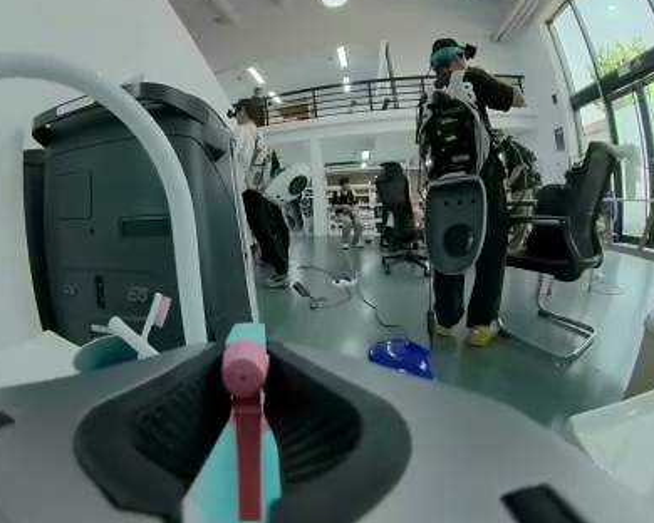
[request] Please report the distance between the lens and the point at x=223, y=285. [metres] Answer in a sentence.
[reply] The camera is 0.63 m from the point at x=223, y=285.
[request] Please determine how far apart the point at x=223, y=285 and the point at x=134, y=77 are. [metres] Tell me briefly.
[reply] Looks like 1.98 m.
[request] Of the two, the point at x=352, y=253 and the point at x=134, y=77, which one is farther back? Answer in a sentence.
[reply] The point at x=352, y=253 is more distant.
[request] How far away from the viewer does the point at x=242, y=69 sit (metres)? Tell me briefly.
[reply] Roughly 4.67 m.
[request] So is the point at x=173, y=267 further from the camera than 0.2 m, would you say? True or false?
[reply] True.
[request] Find the depth of the point at x=441, y=315. [metres] Tell me briefly.
[reply] Close to 1.40 m.
[request] the point at x=436, y=295 further than 0.64 m from cam
True or false?
[reply] True.
